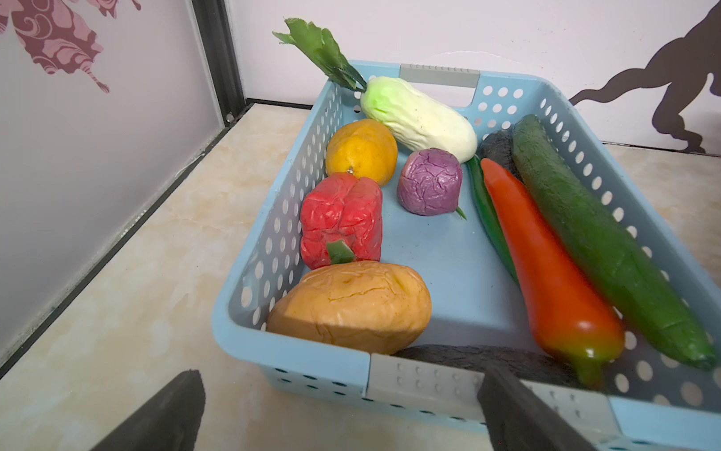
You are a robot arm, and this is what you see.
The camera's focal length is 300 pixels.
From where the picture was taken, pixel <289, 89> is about 440 mm away.
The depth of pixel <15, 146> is 208 mm.
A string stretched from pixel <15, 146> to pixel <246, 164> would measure 178 mm.
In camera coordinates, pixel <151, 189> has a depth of 341 mm.
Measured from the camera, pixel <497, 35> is 371 mm away.
